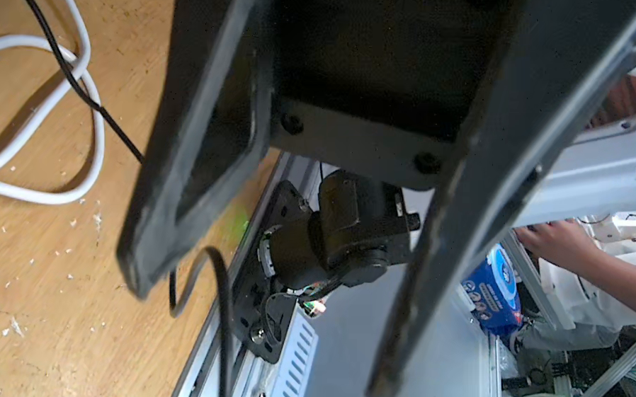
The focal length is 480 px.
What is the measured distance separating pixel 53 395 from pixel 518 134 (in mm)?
289

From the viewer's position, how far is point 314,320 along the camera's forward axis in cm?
52.7

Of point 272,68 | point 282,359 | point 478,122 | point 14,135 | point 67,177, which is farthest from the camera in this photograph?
point 282,359

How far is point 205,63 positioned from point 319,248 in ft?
1.17

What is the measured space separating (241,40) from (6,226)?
249mm

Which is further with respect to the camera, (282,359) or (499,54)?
(282,359)

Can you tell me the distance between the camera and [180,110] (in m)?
0.09

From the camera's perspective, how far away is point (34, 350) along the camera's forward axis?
26.1cm

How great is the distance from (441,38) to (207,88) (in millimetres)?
55

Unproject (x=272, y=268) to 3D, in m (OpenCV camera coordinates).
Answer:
(-0.047, 0.065, 0.463)

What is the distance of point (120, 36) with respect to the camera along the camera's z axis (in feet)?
1.39

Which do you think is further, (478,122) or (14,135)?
(14,135)

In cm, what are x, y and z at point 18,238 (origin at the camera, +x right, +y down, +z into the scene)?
(-19.6, 2.3, 27.7)

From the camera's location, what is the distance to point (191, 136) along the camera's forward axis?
9.3cm

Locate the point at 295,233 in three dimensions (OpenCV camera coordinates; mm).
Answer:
(-25, 32, 464)

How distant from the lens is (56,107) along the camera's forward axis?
1.099ft

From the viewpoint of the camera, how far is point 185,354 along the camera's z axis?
0.36 m

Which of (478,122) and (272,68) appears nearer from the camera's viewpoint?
(478,122)

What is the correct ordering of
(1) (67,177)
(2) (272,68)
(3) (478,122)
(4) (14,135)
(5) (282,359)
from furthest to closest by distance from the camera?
(5) (282,359) → (1) (67,177) → (4) (14,135) → (2) (272,68) → (3) (478,122)

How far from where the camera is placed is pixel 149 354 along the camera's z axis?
0.34 meters

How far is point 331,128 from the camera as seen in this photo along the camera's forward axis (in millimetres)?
137

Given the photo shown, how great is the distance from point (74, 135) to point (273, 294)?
0.23 meters

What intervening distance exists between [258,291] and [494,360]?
65.9 centimetres
